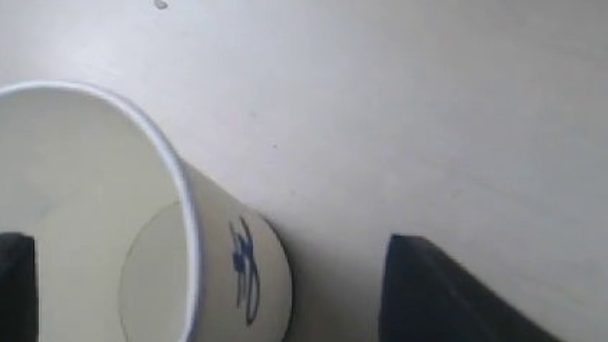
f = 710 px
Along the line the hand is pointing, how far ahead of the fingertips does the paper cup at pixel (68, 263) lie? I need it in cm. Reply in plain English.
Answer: The gripper's remaining advance to be level with the paper cup at pixel (68, 263) is 6.5 cm.
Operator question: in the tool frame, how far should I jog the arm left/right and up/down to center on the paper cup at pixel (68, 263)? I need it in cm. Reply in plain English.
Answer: To center the paper cup at pixel (68, 263) on the tool axis, the gripper moves 3.9 cm to the left and 3.9 cm down.
